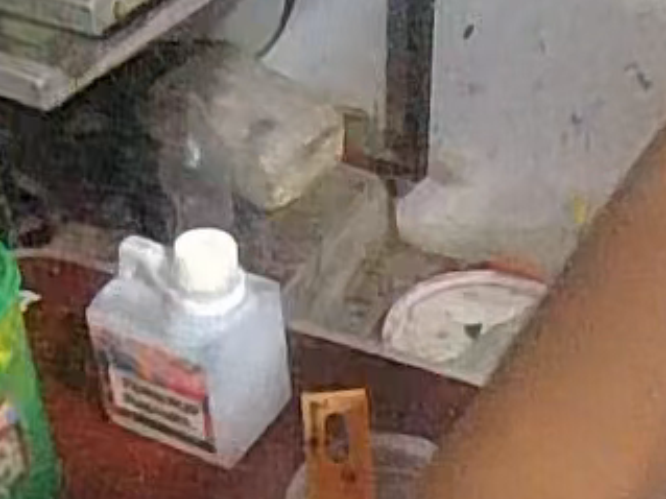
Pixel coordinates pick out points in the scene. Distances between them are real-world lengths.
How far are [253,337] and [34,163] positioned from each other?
3.618ft

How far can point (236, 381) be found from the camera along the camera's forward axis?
64.0 centimetres

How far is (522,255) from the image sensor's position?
73.10 inches

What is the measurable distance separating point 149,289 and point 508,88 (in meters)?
1.113

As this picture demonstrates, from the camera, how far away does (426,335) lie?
5.839 feet

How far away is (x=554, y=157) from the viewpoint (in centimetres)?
176.0

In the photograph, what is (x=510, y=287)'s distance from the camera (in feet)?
6.071

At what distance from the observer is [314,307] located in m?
1.784

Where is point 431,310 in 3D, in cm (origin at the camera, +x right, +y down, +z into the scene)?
(15.2, 9.3, 181.0)

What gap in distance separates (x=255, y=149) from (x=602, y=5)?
52.5 cm

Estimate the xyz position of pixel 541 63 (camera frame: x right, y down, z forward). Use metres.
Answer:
(0.290, -0.257, 1.636)

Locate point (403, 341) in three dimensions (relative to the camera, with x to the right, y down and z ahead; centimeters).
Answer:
(10.8, 13.9, 178.0)

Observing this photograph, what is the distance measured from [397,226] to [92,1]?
1097 mm

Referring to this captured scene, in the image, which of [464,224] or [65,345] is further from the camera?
[464,224]

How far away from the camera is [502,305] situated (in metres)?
1.847

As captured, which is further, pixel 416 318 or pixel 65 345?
pixel 416 318

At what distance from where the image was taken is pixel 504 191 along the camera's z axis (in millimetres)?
1826

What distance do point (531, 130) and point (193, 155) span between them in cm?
50.8

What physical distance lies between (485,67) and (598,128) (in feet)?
0.605

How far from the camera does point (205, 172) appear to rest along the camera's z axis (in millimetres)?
1631
